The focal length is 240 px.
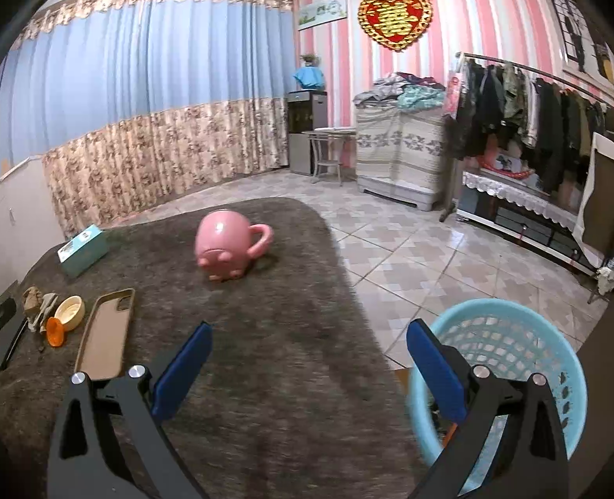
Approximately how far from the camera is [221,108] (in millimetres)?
2205

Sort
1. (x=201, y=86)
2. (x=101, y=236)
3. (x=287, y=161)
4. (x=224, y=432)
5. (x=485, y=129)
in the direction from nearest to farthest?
1. (x=224, y=432)
2. (x=101, y=236)
3. (x=485, y=129)
4. (x=201, y=86)
5. (x=287, y=161)

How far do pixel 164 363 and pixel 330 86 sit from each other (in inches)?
119.47

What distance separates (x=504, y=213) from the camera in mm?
1331

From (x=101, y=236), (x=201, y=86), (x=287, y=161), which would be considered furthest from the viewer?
(x=287, y=161)

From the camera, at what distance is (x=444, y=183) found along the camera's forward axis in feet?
5.691

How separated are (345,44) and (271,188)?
190.0 cm

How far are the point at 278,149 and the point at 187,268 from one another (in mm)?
2883

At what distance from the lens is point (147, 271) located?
31.4cm

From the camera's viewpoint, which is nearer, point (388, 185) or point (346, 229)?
point (346, 229)

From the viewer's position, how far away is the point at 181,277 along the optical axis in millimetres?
301

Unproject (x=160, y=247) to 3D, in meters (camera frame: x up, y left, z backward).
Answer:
(0.003, 0.254, -0.363)

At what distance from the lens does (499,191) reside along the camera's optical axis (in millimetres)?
1307

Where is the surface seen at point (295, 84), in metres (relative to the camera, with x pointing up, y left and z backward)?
(2.084, 0.150, -2.553)

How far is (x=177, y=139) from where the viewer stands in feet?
6.734

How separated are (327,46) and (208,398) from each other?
3.195m

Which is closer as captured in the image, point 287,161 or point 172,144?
point 172,144

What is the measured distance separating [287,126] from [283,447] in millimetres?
3122

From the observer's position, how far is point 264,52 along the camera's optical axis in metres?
2.147

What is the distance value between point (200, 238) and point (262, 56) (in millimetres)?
2973

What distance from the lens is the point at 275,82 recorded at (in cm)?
243.1

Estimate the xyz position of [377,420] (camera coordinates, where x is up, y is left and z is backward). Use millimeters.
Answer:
(-128, -52, -142)

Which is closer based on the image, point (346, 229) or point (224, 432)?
point (224, 432)
